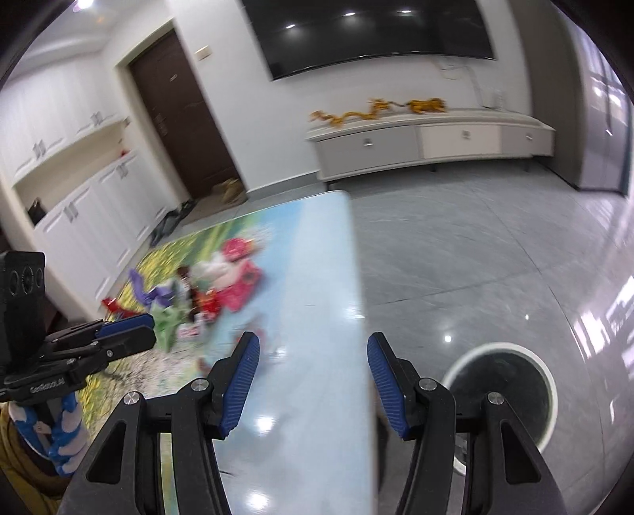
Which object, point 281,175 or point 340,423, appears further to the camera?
point 281,175

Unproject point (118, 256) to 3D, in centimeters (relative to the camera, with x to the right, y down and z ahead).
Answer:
(-163.1, -16.4, 156.1)

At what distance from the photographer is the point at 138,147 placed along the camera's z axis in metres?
1.736

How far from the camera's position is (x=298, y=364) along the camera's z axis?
23.3 cm

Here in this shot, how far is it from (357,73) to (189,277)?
152.0 cm

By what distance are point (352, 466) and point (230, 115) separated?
181.8 cm

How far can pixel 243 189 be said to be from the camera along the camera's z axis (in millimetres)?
2054

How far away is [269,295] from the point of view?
1.033 ft

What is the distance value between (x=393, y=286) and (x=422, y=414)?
0.813 meters

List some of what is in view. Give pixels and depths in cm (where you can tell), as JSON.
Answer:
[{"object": "round white-rimmed bin", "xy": [523, 384]}, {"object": "dark screen", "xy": [368, 31]}, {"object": "dark door", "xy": [178, 111], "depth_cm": 172.1}, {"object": "white TV cabinet", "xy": [428, 143], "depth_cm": 115.3}]

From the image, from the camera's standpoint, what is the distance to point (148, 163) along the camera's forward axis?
1.868 metres

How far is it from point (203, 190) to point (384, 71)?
2109 mm

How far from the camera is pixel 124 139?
1637mm

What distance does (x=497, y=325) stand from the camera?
595 mm

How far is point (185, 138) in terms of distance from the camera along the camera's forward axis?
6.356ft

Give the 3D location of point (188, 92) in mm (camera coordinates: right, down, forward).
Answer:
(-1181, -1738, 1596)

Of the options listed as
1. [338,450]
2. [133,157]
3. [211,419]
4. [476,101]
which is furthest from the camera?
[133,157]

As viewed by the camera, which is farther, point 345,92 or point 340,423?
point 345,92
